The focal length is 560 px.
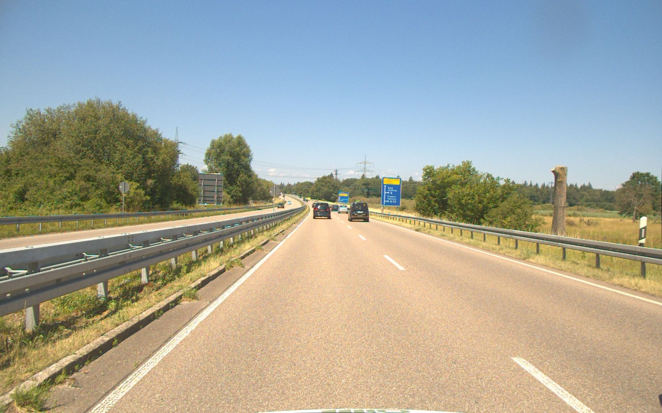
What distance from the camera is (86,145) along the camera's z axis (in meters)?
48.6

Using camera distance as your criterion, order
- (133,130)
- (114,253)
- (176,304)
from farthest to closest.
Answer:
(133,130) > (114,253) > (176,304)

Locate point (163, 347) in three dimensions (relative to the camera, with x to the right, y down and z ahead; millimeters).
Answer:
(-1865, 1478, 5994)

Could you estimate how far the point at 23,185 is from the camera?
36859mm

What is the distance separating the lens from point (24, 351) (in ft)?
17.1

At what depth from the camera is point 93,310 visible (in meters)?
7.45

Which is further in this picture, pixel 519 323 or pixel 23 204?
pixel 23 204

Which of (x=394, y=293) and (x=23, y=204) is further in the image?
(x=23, y=204)

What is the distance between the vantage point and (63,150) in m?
44.8

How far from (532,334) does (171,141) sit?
2622 inches

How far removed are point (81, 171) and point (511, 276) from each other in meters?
40.5

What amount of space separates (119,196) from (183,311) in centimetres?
4091

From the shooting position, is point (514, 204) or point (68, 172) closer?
point (514, 204)

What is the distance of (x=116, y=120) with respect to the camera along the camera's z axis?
51927 mm

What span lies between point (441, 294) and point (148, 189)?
150ft

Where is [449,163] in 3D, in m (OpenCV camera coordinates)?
(11.12, -3.69, 54.83)

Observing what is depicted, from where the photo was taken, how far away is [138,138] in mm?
53864

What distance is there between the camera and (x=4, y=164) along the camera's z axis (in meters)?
43.9

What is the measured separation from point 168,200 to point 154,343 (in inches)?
2078

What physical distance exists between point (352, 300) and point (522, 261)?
8551mm

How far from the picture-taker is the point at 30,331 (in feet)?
19.9

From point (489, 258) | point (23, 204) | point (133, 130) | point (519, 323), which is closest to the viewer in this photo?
point (519, 323)

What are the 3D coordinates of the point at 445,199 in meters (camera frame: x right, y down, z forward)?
(10.82, -0.32, 55.40)
